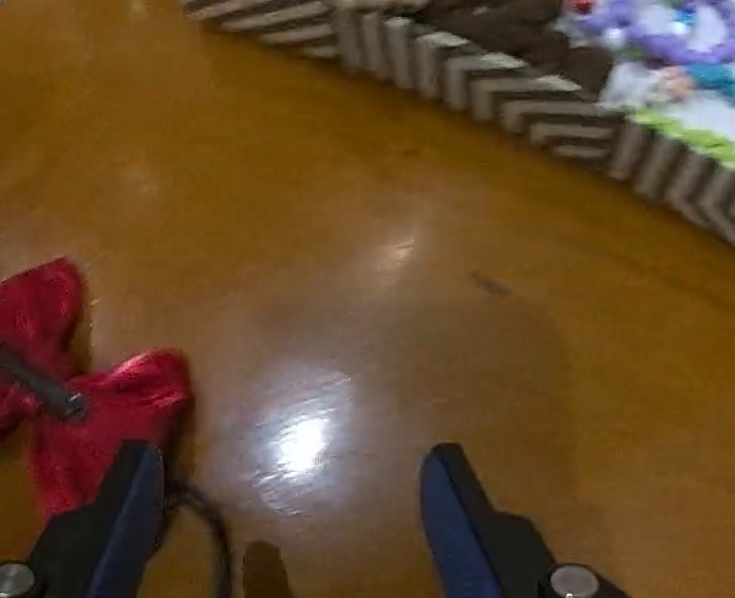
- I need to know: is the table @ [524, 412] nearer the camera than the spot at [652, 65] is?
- Yes
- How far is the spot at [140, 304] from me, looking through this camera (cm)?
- About 20.0cm
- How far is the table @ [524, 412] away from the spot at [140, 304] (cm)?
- About 12.4cm
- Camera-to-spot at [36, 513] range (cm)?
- About 17.2cm
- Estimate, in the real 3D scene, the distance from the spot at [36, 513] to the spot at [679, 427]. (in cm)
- About 19.5cm
